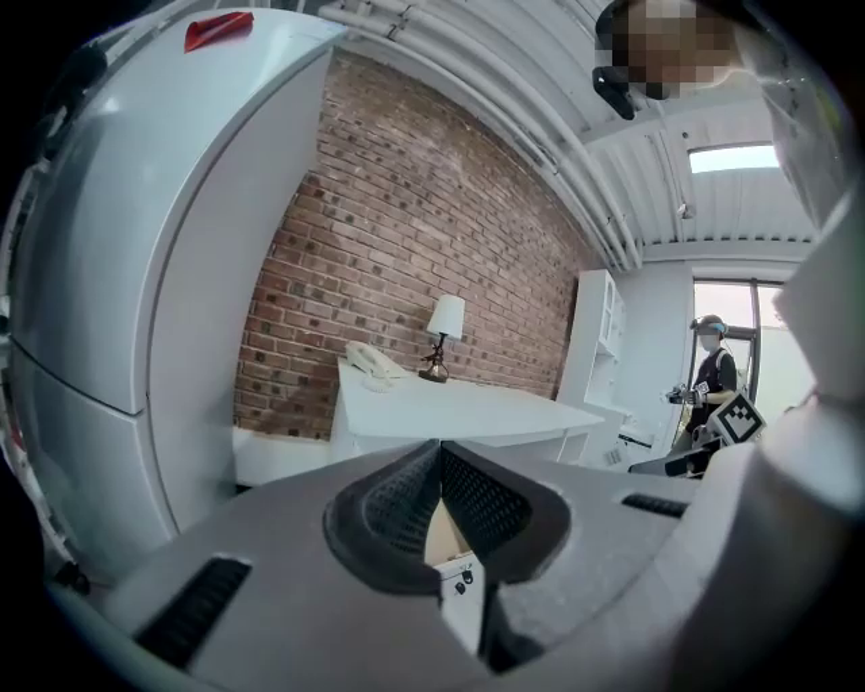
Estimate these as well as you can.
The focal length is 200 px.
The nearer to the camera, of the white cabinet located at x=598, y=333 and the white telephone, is the white telephone.
